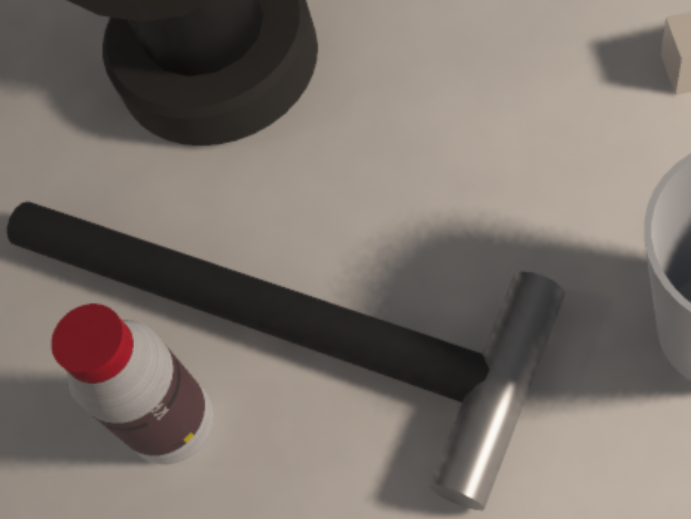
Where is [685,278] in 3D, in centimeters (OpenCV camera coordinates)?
(16.3, 0.9, 50.7)

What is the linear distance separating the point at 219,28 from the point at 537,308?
0.22 metres

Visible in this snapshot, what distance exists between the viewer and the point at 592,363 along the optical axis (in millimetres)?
505

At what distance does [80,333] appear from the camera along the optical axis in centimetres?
43.7

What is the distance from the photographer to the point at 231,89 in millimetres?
571

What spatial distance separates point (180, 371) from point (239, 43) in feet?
0.62

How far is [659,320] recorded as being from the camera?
467 mm

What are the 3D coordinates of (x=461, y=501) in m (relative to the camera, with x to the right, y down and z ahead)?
(0.052, 0.109, 0.478)

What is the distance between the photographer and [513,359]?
19.09 inches

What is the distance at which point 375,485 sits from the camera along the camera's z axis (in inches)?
19.55

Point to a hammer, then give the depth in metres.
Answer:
(339, 333), 0.507 metres

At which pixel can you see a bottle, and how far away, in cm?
[132,384], 44.8 cm

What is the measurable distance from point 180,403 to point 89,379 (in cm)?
5.7

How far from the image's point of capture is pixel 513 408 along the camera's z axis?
1.575 ft

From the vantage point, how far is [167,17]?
0.52 meters
